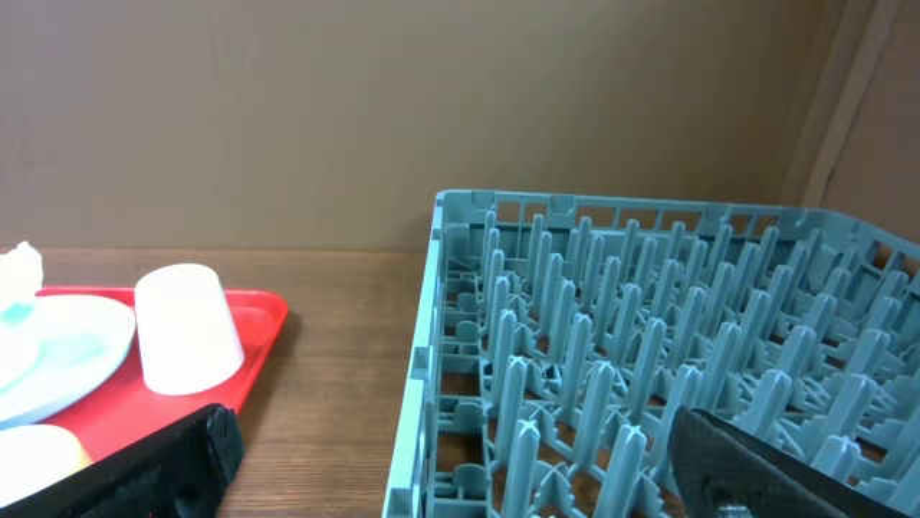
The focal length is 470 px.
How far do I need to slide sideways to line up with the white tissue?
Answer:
left 34.9 cm
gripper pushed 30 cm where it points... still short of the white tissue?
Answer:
no
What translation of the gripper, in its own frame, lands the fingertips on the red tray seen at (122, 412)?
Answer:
left 24.7 cm, down 17.5 cm and forward 19.0 cm
